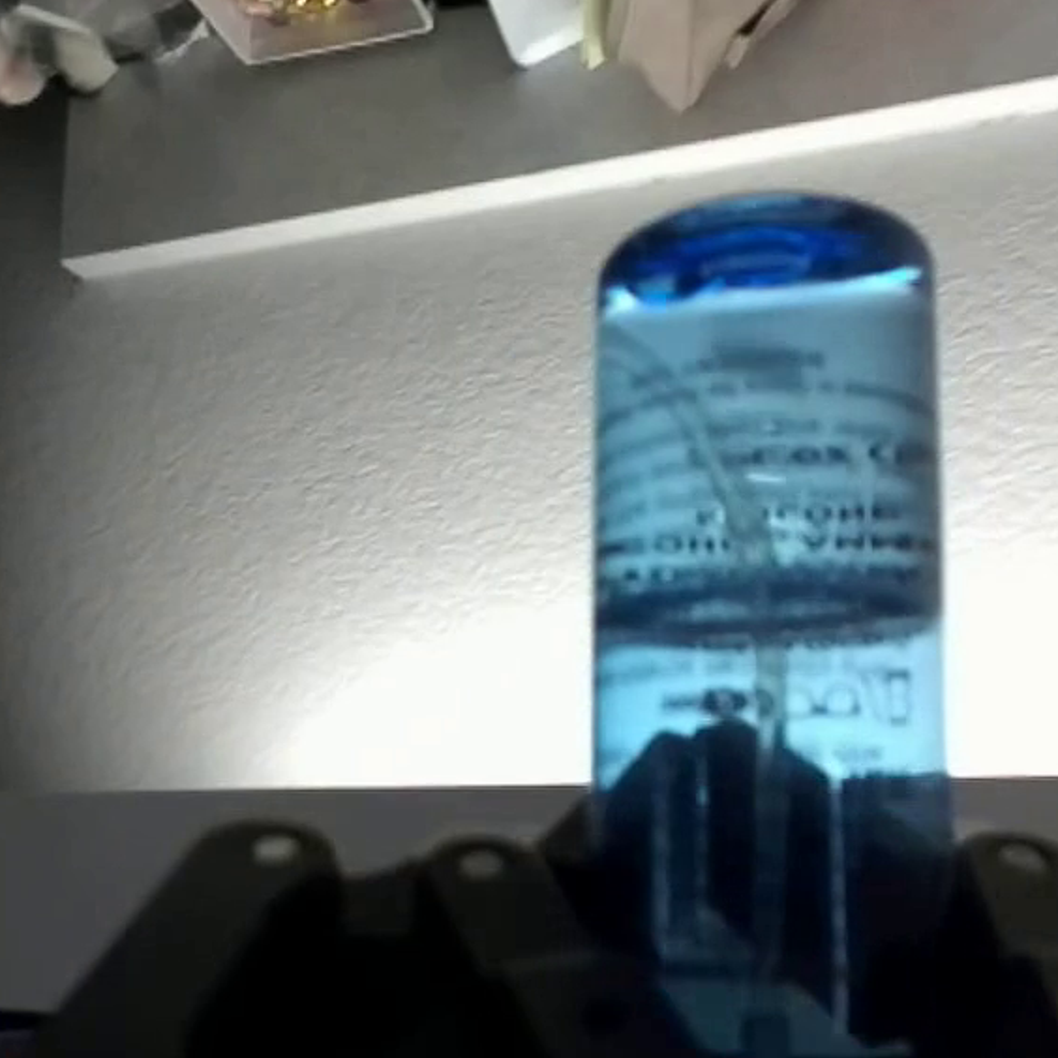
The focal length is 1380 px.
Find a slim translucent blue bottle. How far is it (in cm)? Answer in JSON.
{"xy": [771, 790], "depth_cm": 12.6}
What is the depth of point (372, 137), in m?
0.71
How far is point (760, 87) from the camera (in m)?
0.64
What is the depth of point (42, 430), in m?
0.77
